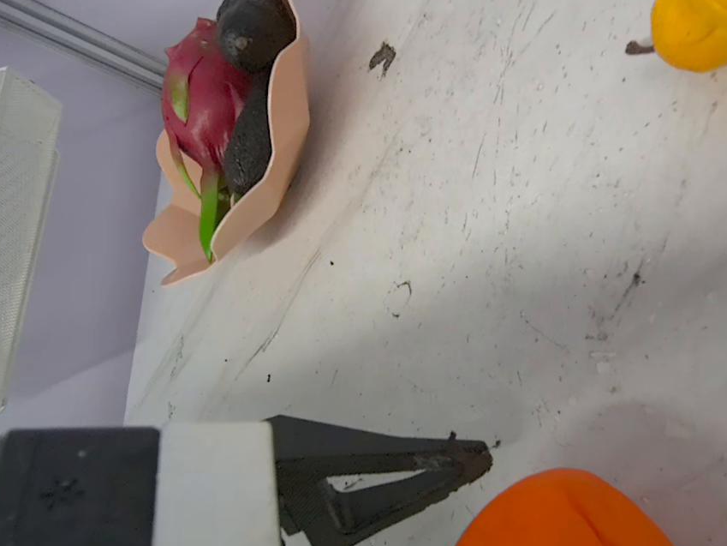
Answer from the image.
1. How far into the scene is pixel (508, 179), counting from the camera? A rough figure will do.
27 cm.
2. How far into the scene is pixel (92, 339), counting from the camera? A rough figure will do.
79 cm.
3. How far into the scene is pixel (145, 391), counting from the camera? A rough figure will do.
70 cm.
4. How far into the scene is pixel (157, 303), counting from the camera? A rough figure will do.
75 cm.
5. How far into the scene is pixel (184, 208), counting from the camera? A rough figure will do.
56 cm.
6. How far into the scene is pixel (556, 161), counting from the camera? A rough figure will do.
25 cm.
